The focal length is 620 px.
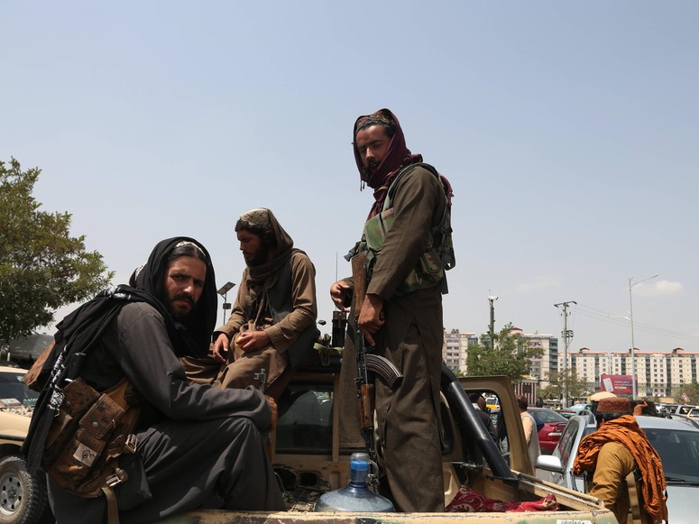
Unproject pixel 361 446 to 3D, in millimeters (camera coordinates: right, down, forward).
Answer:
(55, 858, 2890)

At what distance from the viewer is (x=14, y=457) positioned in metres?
7.01

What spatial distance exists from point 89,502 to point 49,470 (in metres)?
0.17

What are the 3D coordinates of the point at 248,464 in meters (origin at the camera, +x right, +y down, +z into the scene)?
(-0.35, 0.71, 2.18)

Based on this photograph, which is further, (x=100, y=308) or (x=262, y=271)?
(x=262, y=271)

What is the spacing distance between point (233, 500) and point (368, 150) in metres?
1.84

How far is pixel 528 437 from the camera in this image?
8706mm

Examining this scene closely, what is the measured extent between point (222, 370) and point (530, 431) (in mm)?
6473

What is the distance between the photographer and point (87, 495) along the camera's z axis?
2.04 metres

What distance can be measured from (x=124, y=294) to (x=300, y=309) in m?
1.35

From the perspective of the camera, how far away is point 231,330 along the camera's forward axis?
12.3 feet

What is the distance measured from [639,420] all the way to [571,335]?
178ft

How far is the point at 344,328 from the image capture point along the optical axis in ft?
11.6

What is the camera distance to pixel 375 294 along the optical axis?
2702 millimetres

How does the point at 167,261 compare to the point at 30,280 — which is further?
the point at 30,280

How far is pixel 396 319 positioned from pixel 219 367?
1.23m

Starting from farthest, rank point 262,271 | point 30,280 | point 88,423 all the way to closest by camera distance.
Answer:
1. point 30,280
2. point 262,271
3. point 88,423

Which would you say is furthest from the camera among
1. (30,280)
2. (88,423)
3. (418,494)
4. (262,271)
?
(30,280)

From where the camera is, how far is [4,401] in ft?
25.3

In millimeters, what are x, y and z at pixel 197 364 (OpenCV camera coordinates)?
(-821, 554, 3367)

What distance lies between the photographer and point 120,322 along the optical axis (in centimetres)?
220

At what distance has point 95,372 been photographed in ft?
7.13

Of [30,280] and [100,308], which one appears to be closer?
[100,308]
